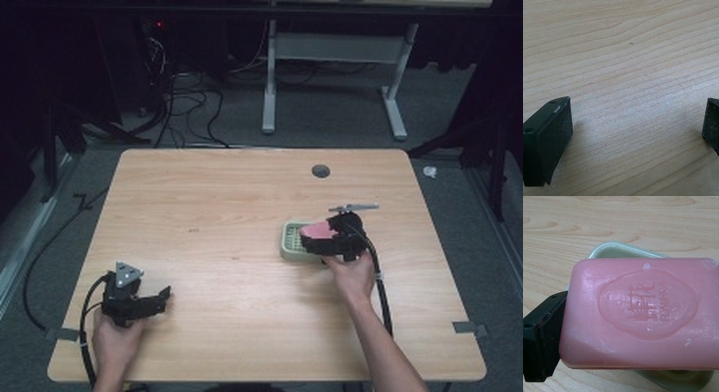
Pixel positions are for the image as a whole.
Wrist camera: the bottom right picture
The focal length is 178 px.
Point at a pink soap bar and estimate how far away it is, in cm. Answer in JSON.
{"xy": [650, 313], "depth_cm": 7.3}
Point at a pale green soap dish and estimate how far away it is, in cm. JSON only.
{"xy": [629, 251], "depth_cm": 15.2}
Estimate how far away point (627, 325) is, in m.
0.073
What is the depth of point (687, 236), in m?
0.182
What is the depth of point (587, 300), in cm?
7.8
